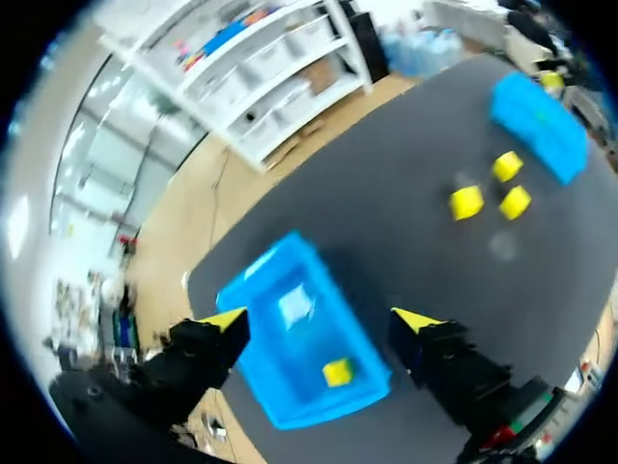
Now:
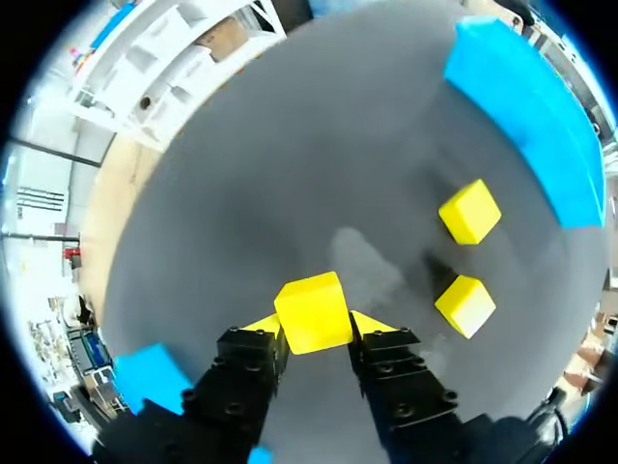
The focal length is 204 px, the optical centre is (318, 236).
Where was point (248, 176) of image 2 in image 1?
[410, 149]
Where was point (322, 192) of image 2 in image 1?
[446, 158]
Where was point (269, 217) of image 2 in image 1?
[424, 166]
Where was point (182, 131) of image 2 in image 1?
[356, 125]
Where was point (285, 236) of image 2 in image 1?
[432, 173]
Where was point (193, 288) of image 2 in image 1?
[374, 199]
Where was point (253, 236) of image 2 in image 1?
[417, 173]
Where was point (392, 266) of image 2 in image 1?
[479, 188]
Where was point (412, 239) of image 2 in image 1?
[484, 178]
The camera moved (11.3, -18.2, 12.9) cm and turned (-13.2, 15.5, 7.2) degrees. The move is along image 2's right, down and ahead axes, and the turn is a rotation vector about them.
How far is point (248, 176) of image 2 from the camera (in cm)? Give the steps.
Match in image 1: (410, 149)
Lens distortion: too large to triangulate
Depth by eye ≈ 15.9 cm
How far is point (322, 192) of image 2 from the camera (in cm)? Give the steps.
Match in image 1: (446, 158)
Lens distortion: too large to triangulate
Depth by eye ≈ 14.8 cm
